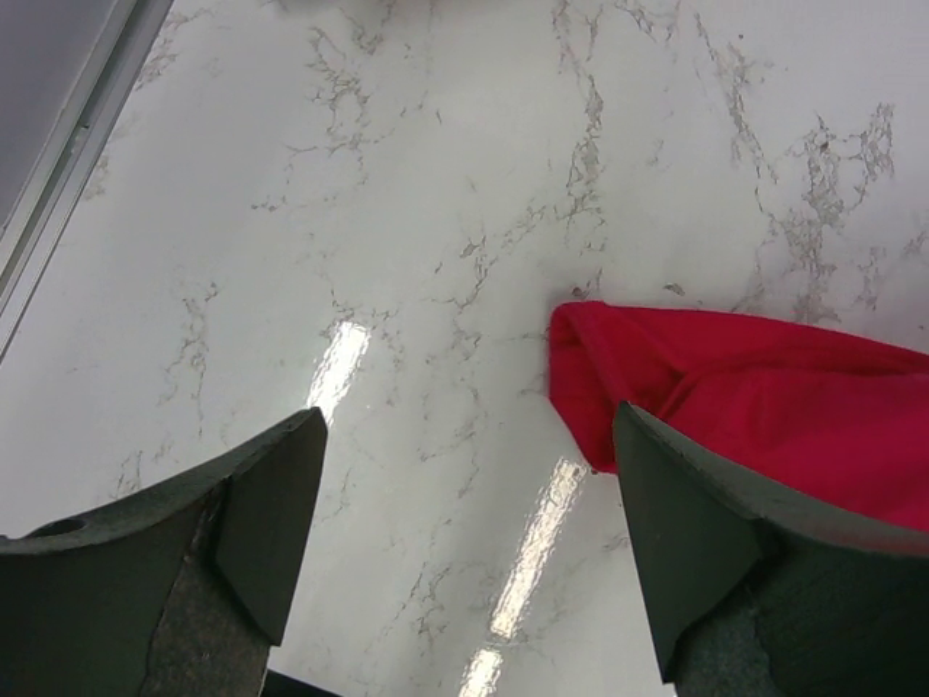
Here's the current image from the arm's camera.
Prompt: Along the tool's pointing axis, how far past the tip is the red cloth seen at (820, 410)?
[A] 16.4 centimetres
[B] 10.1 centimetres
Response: [B]

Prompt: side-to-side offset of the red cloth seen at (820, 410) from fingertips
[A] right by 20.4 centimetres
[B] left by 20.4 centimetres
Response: [A]

